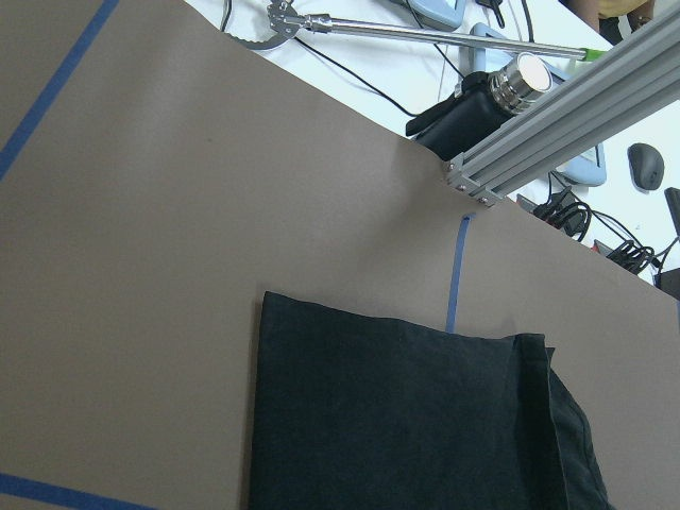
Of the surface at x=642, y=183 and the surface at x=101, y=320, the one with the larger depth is the surface at x=642, y=183.
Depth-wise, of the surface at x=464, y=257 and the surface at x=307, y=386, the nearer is the surface at x=307, y=386.
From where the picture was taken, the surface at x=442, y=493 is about 0.426 meters away.
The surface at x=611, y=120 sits 0.427 meters from the camera.
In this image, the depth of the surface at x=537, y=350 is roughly 0.517 meters.
